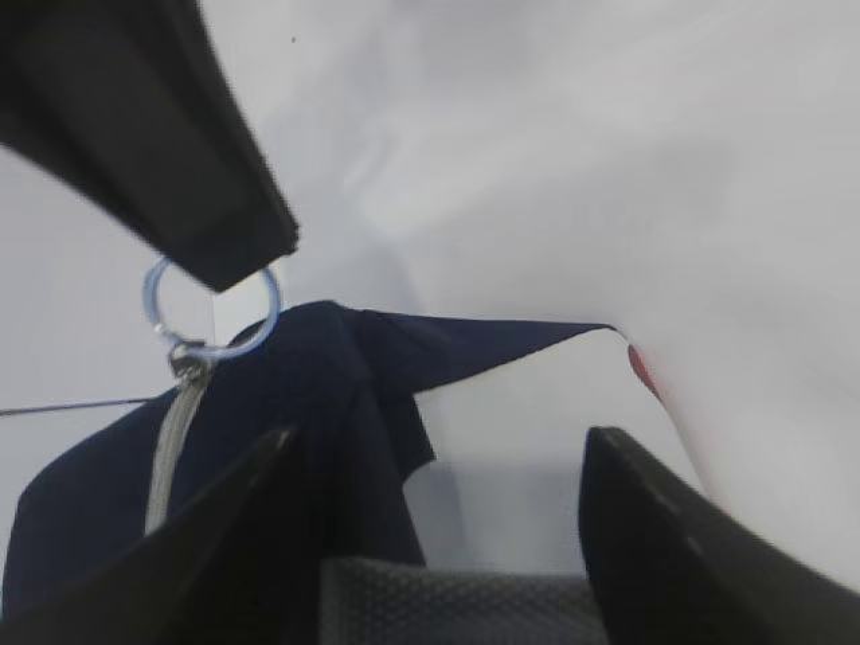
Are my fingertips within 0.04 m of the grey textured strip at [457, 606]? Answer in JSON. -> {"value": true}
